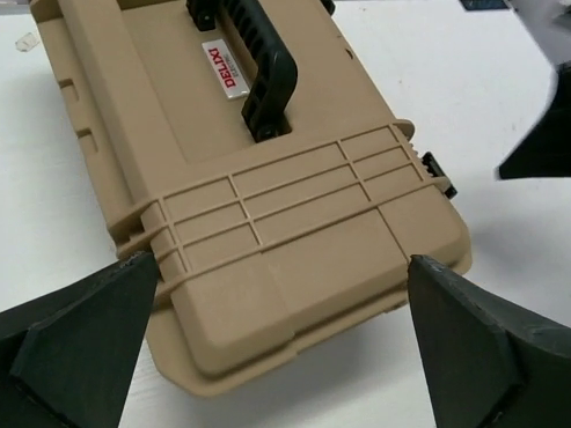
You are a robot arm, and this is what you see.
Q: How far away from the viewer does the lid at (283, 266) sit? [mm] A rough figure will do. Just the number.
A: 283
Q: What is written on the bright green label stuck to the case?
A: The label is red and white, not green; it reads DELIXI.
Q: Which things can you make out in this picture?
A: A tan plastic case with a black handle and a brand label, a pale surface, dark gripper fingers, and a blurry black shape at the right.
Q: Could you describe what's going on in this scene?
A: A tan, hard plastic case with a ribbed pattern lies at an angle on a pale surface. Two dark gripper fingers reach in from the bottom corners, on either side of the case's near end. A blurry black shape comes in from the right edge.
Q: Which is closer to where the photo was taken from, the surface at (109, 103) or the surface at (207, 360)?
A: surface at (207, 360)
